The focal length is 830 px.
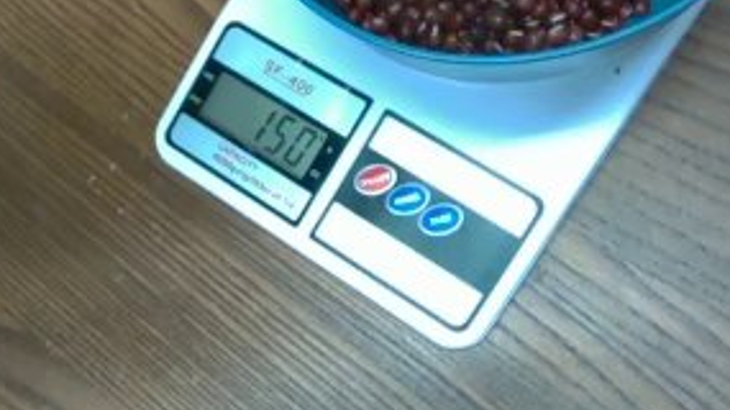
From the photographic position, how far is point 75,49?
36.6cm

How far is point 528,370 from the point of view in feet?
1.01

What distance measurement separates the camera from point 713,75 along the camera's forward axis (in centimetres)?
32.0

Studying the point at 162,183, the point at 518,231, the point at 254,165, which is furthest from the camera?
the point at 162,183

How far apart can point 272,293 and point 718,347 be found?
0.16m

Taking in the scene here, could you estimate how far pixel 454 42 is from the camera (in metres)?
0.28

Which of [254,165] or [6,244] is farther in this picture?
[6,244]

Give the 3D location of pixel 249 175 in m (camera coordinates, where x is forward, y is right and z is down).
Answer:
(0.324, -0.046, -0.011)

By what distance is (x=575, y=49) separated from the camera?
222 millimetres

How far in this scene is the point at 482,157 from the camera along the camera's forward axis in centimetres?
30.5

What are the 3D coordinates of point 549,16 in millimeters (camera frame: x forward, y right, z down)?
(280, 59, -60)

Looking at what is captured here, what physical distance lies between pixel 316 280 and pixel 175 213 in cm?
6.7

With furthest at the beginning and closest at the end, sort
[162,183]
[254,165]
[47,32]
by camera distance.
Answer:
[47,32] > [162,183] > [254,165]

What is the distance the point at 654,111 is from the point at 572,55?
0.11 meters

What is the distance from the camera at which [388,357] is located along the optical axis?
317mm

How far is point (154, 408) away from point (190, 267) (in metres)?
0.06

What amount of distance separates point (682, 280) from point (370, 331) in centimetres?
11.4

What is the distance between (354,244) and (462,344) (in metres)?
0.05

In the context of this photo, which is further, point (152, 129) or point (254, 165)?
point (152, 129)

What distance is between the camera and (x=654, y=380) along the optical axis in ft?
0.99

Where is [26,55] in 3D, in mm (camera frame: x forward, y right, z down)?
(370, -154, -68)

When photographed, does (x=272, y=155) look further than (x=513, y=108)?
Yes

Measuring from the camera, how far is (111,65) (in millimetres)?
362
